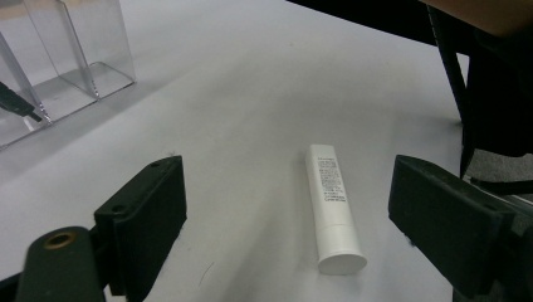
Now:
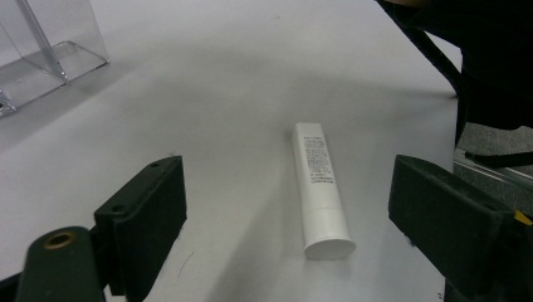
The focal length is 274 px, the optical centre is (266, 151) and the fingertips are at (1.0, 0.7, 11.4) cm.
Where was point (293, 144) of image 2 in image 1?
[307, 165]
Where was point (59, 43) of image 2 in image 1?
[92, 63]
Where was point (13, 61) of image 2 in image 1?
[50, 78]
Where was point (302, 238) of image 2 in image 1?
[316, 252]
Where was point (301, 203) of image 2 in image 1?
[314, 219]
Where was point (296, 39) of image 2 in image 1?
[308, 66]
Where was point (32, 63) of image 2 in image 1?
[67, 81]
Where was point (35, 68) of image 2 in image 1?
[70, 86]
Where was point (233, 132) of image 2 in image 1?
[249, 151]
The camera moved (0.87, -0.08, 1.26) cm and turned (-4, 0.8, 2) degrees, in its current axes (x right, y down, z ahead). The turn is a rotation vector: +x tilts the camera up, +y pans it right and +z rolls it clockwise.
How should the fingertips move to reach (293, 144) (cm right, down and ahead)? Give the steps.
Same point in image 1: (307, 165)
Lens distortion: small
With the camera's turn undone = (307, 165) rotated by (4, -0.8, -2) degrees = (303, 144)
Parallax in x = 303 - 293 = 10 px
Pixels from centre = 303 - 266 = 37 px
Depth = (focal length · move right - pixels from centre · move ahead) / parallax = (274 · 0.87 - 37 · 1.26) / 10 = (238.38 - 46.62) / 10 = 191.76 / 10 = 19.2 cm
Right of the camera = (x - centre x) · depth / focal length = (293 - 266) · 19.2 / 274 = 1.9 cm
Down from the camera = (y - centre y) · depth / focal length = (144 - 151) · 19.2 / 274 = -0.5 cm
From the fingertips = (right, down, depth) - fingertips = (1.9, -0.5, 19.2) - (1.0, 0.7, 11.4) = (0.9, -1.2, 7.8) cm
Would the fingertips close on that exact spot? no
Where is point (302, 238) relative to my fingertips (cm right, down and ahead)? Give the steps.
Same point in image 1: (316, 252)
Lens distortion: small
With the camera's turn undone = (316, 252) rotated by (4, -0.8, -2) degrees = (314, 229)
Parallax in x = 314 - 302 = 12 px
Pixels from centre = 314 - 266 = 48 px
Depth = (focal length · move right - pixels from centre · move ahead) / parallax = (274 · 0.87 - 48 · 1.26) / 12 = (238.38 - 60.48) / 12 = 177.9 / 12 = 14.8 cm
Right of the camera = (x - centre x) · depth / focal length = (302 - 266) · 14.8 / 274 = 1.9 cm
Down from the camera = (y - centre y) · depth / focal length = (238 - 151) · 14.8 / 274 = 4.7 cm
From the fingertips = (right, down, depth) - fingertips = (1.9, 4.7, 14.8) - (1.0, 0.7, 11.4) = (0.9, 4.0, 3.4) cm
Would the fingertips close on that exact spot? no
